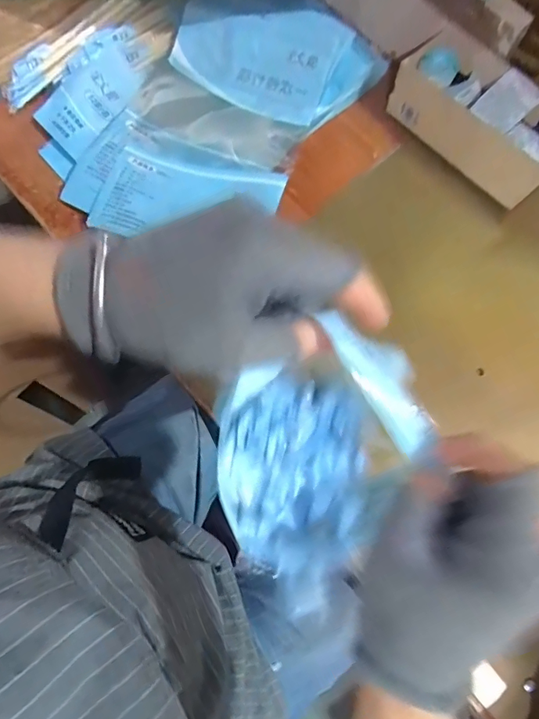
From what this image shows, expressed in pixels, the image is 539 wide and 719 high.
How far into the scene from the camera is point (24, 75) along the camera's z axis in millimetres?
578

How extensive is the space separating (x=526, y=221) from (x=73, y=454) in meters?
0.595

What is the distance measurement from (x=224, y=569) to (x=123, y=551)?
0.111 m

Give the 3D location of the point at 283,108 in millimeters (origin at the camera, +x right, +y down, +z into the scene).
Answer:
(14, -300, 595)

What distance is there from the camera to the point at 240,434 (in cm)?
23.6

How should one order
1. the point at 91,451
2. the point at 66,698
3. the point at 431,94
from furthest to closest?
the point at 431,94, the point at 91,451, the point at 66,698

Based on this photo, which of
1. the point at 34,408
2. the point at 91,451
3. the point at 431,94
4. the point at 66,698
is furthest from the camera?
the point at 34,408

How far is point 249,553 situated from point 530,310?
1.775 ft

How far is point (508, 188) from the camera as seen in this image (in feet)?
1.854

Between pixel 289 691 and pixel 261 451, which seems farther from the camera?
pixel 289 691

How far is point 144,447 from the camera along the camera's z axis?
1.582 ft

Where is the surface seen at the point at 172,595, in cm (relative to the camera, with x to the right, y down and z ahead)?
(-8.5, 20.8, 35.9)

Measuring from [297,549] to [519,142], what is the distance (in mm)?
524

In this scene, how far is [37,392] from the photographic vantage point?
750 mm

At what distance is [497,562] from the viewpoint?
0.560 feet

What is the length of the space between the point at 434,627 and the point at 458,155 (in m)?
0.555

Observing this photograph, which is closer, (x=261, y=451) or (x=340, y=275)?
(x=340, y=275)

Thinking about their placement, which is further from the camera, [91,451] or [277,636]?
[91,451]

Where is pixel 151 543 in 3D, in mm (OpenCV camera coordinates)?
(-113, 178, 398)

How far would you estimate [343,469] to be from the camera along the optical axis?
23.4 cm

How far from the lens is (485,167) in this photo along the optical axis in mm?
567

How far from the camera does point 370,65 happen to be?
23.70 inches

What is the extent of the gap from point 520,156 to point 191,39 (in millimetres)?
414
